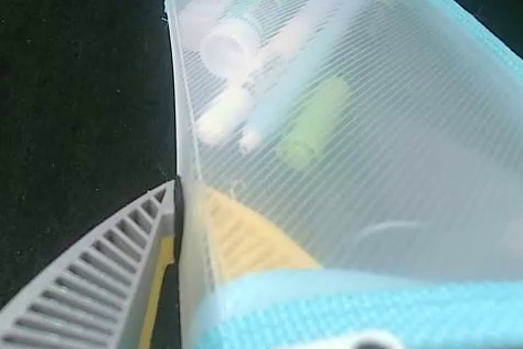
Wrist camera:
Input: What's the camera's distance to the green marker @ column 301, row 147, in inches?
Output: ~8.7 inches
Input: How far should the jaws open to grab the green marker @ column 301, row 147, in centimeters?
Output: ~1.7 centimeters
